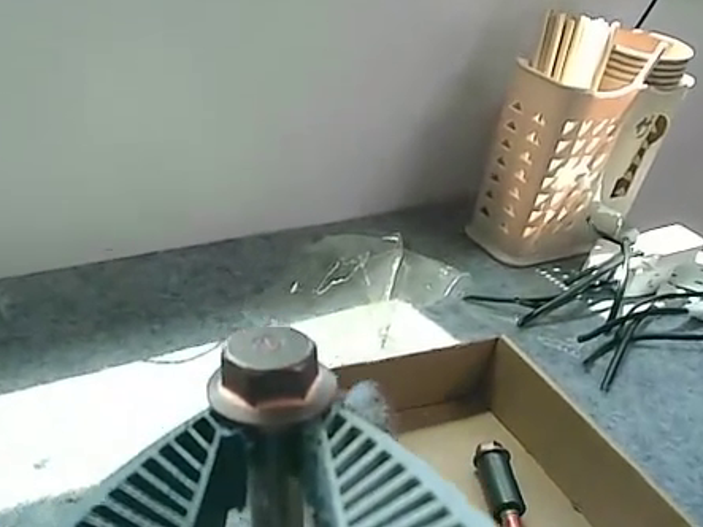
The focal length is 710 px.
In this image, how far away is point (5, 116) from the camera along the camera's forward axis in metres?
0.435

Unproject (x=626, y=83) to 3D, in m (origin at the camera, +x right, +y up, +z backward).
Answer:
(0.216, 0.142, -0.599)

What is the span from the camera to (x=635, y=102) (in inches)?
23.42

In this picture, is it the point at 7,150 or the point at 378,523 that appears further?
the point at 7,150

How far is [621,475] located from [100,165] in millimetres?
375

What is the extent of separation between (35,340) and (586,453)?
0.335 metres

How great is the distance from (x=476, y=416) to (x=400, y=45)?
0.298 metres

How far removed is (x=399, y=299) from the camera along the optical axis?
525 mm

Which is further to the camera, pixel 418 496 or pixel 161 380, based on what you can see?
pixel 161 380

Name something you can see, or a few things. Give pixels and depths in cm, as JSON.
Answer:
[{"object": "bolt", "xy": [270, 378], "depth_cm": 10.9}]

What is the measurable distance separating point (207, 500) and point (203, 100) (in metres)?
0.440

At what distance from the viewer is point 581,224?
65.0 cm

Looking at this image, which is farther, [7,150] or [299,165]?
[299,165]

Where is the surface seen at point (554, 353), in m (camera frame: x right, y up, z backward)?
(0.148, -0.066, -0.535)

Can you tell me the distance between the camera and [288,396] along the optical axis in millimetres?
111

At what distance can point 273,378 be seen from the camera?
109mm

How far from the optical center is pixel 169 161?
20.31 inches

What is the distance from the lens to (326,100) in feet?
1.862
